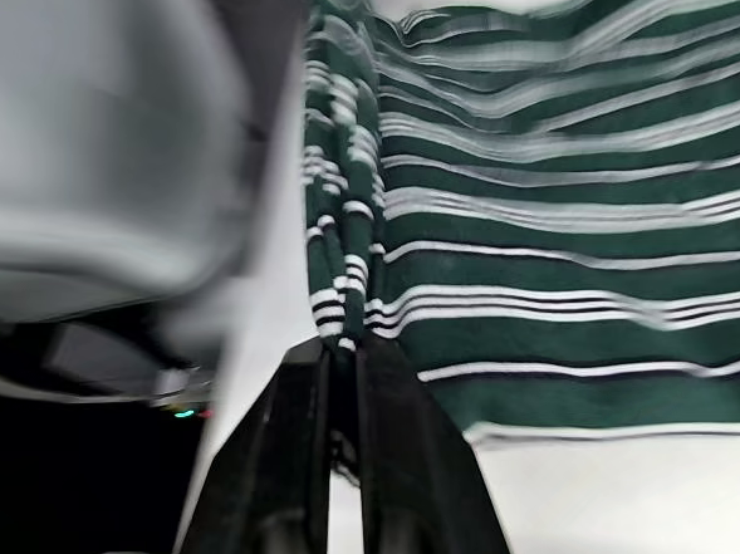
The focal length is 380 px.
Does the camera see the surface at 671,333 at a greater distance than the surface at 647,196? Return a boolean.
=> False
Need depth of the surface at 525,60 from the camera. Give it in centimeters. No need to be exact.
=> Around 22 cm
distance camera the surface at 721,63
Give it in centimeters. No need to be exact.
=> Around 20 cm
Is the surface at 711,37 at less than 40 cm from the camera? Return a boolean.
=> True
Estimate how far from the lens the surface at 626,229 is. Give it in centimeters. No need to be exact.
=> Around 17 cm
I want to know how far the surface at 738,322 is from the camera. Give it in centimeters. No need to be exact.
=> Around 15 cm
